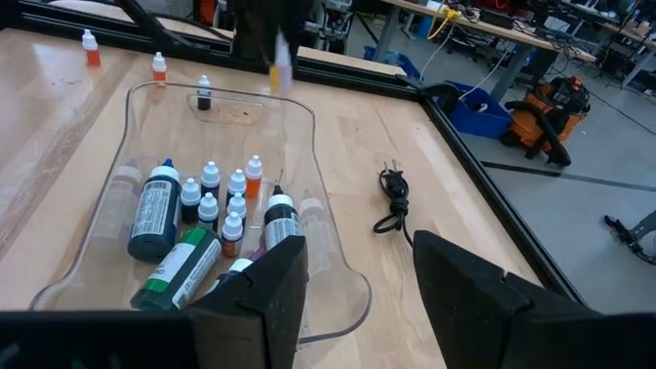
<question>How far left or right of the fingertips is the dark food coloring bottle seen at (151, 242) (centimeters)? Leave out the unit. Positive means right.</question>
<answer>-15</answer>
<question>How much approach distance remains between the fingertips and the dark food coloring bottle seen at (151, 242) (centimeters)? Leave out the unit.</question>
<answer>14</answer>
